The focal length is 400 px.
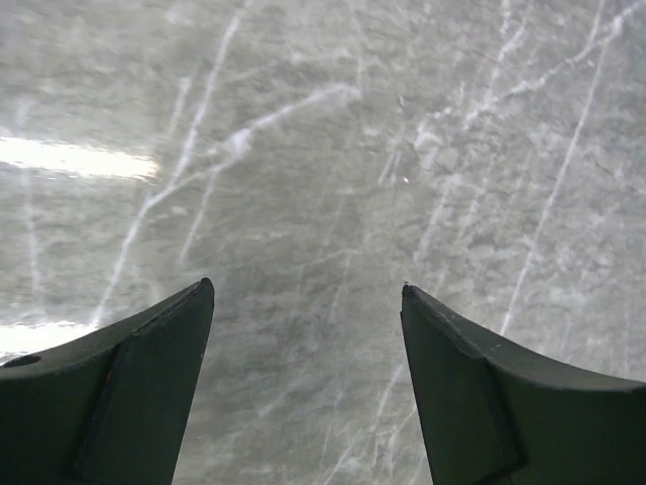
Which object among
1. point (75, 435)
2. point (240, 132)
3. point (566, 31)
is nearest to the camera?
point (75, 435)

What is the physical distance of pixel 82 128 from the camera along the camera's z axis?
209 mm

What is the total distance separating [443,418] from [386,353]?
191 millimetres

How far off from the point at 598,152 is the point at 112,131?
40.3cm

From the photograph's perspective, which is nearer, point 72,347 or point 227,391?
point 72,347

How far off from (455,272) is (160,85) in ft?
0.789

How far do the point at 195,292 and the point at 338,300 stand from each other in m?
0.149

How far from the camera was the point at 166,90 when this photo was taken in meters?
0.224

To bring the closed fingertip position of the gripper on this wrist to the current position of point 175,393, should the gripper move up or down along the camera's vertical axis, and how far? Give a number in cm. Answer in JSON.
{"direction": "down", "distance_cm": 2.5}

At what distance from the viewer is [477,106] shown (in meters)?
0.309

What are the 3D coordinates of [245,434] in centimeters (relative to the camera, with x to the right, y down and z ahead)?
(-4.8, 12.1, 25.0)

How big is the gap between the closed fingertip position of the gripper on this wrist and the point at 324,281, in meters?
0.117

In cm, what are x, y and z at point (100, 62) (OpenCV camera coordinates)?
(-11.9, -9.9, 21.1)

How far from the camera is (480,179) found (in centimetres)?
31.3

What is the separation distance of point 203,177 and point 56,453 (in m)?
0.185

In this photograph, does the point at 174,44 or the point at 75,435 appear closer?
the point at 75,435

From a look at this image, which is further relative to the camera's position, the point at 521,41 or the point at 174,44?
the point at 521,41

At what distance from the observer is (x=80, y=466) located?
0.240 ft

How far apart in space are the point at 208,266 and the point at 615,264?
1.256 ft

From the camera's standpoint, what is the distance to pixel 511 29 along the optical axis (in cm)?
32.0

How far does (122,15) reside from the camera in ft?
0.702

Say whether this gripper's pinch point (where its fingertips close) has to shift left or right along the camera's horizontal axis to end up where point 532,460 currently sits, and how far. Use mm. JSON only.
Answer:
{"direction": "right", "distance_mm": 39}

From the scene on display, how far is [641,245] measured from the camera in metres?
0.396

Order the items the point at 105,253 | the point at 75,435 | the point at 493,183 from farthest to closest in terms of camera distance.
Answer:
1. the point at 493,183
2. the point at 105,253
3. the point at 75,435

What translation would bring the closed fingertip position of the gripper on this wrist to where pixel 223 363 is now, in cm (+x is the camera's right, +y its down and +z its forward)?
(-5.4, 5.5, 9.3)

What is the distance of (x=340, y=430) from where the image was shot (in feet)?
0.902

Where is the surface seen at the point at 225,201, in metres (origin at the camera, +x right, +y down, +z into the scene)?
(-0.058, -0.026, 0.239)
